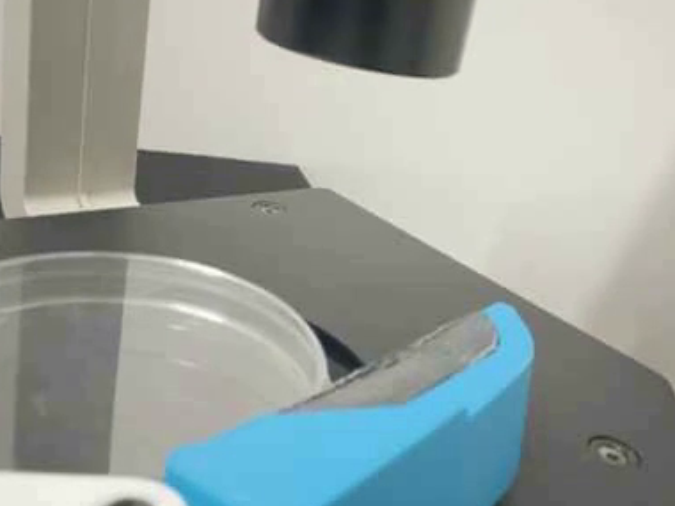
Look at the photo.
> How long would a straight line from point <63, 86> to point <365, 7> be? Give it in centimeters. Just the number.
15.3
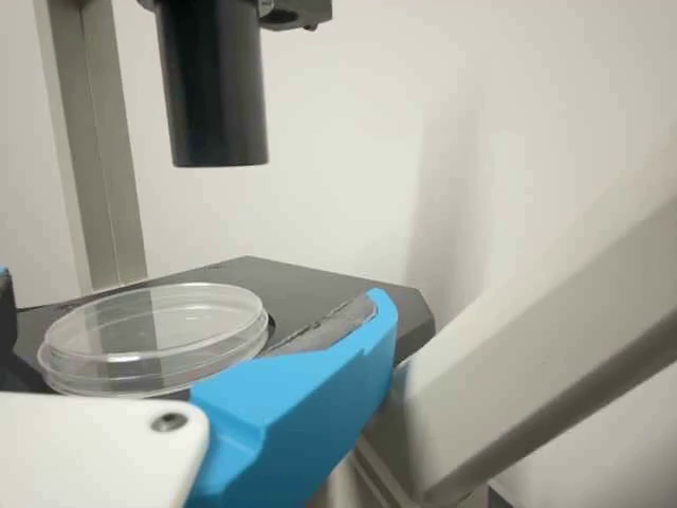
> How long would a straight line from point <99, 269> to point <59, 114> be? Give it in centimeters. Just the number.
10.1
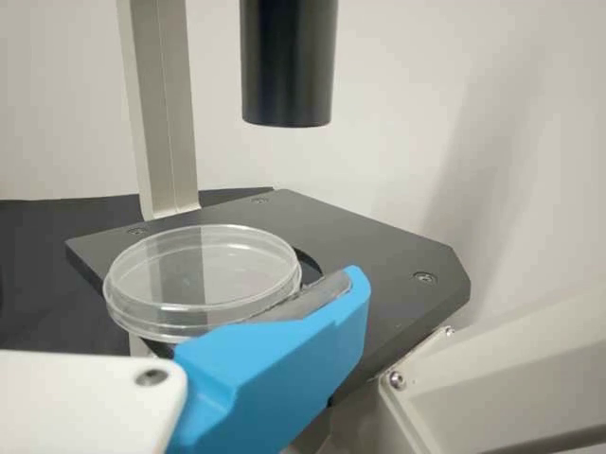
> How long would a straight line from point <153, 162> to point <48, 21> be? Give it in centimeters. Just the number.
47.8
